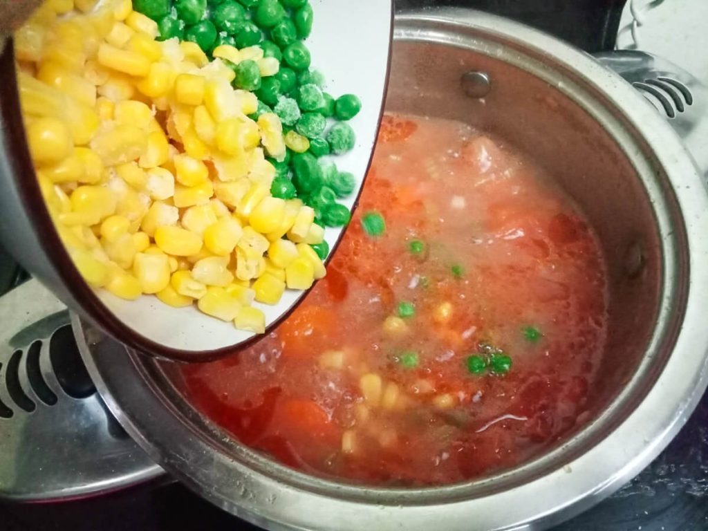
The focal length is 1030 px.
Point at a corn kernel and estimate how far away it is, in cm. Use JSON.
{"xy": [119, 144], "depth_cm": 21.5}
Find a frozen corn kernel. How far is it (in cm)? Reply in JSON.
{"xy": [49, 140], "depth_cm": 18.5}
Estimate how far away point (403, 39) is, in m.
0.305
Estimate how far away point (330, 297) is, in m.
0.304
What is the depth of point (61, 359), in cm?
28.1
